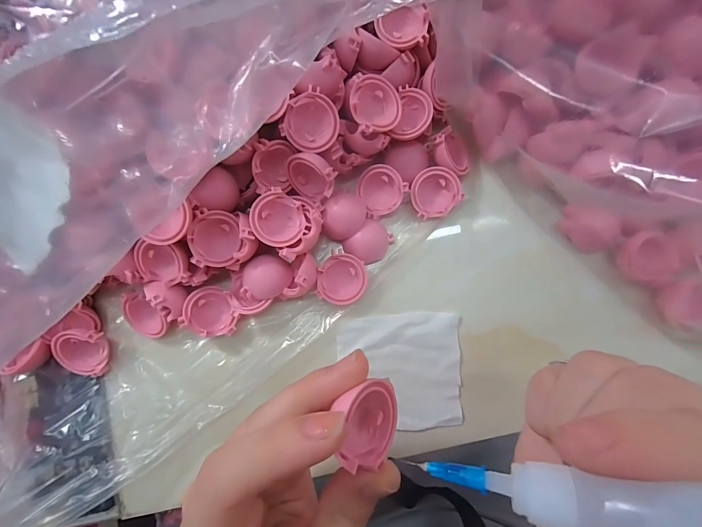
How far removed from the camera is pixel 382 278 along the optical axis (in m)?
0.20

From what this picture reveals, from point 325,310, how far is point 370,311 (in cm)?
2.8

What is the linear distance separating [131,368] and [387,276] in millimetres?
166

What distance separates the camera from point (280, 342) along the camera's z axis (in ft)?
0.65

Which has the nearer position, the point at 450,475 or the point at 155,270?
the point at 450,475

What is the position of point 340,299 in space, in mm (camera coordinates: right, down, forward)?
(-6, 21, 191)

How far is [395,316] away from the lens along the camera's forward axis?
0.652ft

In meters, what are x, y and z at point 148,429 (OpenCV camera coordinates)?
(-0.115, 0.095, 0.183)

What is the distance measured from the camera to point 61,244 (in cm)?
16.2

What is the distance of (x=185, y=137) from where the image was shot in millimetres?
154

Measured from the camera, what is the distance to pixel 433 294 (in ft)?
0.66

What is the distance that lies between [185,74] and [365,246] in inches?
4.91

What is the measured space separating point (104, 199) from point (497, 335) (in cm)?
22.8

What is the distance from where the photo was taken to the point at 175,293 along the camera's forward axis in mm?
183

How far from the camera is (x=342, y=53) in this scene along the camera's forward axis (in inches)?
7.07

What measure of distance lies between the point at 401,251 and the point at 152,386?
0.17 m

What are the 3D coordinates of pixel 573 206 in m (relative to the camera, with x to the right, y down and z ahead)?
(0.133, -0.034, 0.193)

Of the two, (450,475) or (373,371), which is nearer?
(450,475)

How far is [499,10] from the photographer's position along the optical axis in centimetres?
17.6

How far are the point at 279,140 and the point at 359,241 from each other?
0.07 meters

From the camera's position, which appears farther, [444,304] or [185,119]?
[444,304]

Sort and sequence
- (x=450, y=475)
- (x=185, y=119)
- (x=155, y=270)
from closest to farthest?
(x=450, y=475) → (x=185, y=119) → (x=155, y=270)

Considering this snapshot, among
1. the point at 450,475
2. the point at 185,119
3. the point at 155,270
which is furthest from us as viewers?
the point at 155,270
